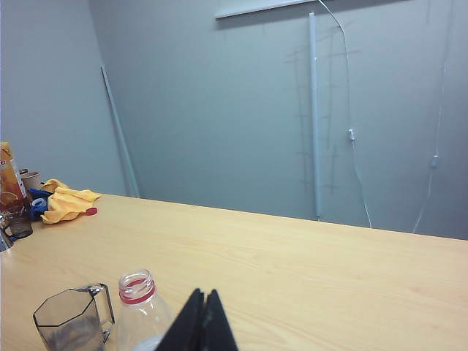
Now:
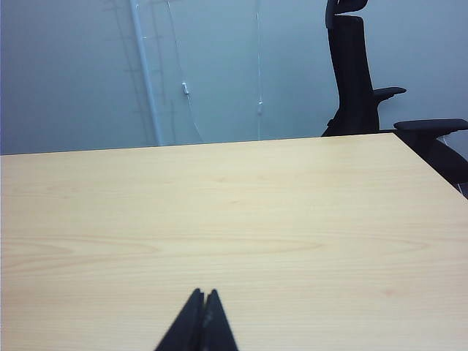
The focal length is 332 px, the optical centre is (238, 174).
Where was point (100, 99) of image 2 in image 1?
[269, 139]
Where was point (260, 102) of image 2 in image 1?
[436, 155]
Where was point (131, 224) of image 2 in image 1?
[332, 325]
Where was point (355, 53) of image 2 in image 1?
out of view
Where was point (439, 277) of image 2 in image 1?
out of view
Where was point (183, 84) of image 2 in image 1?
[350, 131]
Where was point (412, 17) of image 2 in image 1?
out of view
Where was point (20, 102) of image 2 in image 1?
[206, 136]
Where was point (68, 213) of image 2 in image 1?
[274, 294]
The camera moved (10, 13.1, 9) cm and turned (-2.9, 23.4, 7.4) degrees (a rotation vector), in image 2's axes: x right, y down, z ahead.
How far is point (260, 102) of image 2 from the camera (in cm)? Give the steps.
In image 1: (436, 155)
Lens distortion: small
Without the rotation = (436, 155) rotated by (2.9, -23.4, -7.4) degrees = (278, 128)
Parallax in y = 128 - 102 = 26 px
Pixels from centre = 128 - 174 = -46 px
Depth = (focal length · move down - pixels from centre · move ahead) / parallax = (332 · 13.1 - (-46) · 9) / 26 = (4349.2 - (-414)) / 26 = 4763.2 / 26 = 183.2 cm
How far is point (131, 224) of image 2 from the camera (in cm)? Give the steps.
In image 1: (332, 325)
Lens distortion: small
Without the rotation = (332, 325) rotated by (2.9, -23.4, -7.4) degrees = (210, 296)
Parallax in x = 210 - 131 = 79 px
Pixels from centre = 210 - 238 = -28 px
Depth = (focal length · move right - pixels from centre · move ahead) / parallax = (332 · 10 - (-28) · 9) / 79 = (3320 - (-252)) / 79 = 3572 / 79 = 45.2 cm
